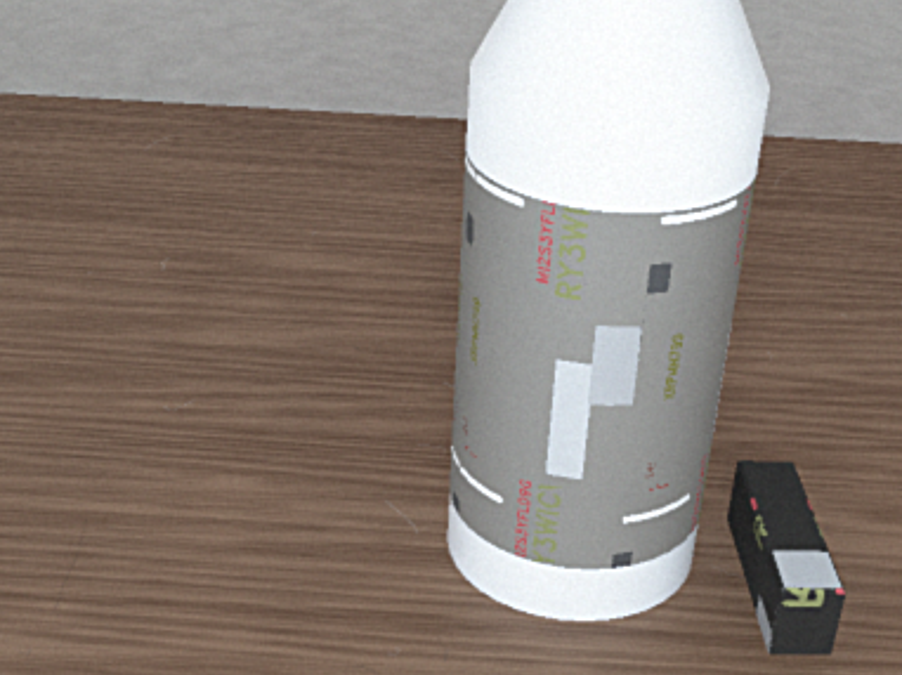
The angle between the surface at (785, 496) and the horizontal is 0°.
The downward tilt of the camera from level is 29°.
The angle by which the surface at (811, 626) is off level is 90°.
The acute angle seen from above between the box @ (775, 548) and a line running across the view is 89°.
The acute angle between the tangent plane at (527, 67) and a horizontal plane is 63°.
